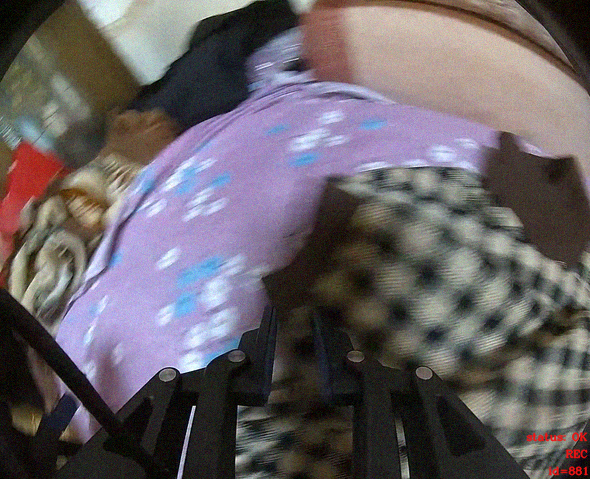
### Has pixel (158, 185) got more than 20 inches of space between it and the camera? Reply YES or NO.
NO.

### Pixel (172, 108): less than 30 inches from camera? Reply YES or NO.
YES.

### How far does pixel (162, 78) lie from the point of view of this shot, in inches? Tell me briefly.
Roughly 16 inches.

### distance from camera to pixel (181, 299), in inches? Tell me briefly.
Around 8 inches.

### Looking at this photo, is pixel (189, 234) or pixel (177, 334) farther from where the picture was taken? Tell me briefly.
That's pixel (189, 234).

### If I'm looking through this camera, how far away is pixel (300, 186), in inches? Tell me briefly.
Maybe 9 inches.

